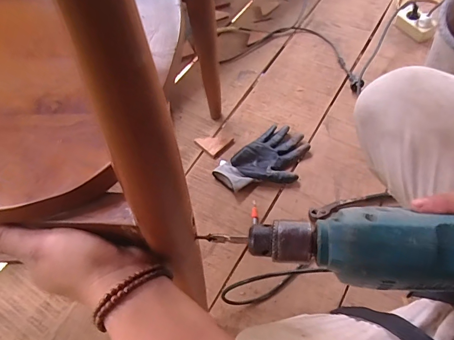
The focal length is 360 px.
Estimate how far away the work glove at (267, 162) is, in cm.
80.2
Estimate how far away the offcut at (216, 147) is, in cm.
84.9
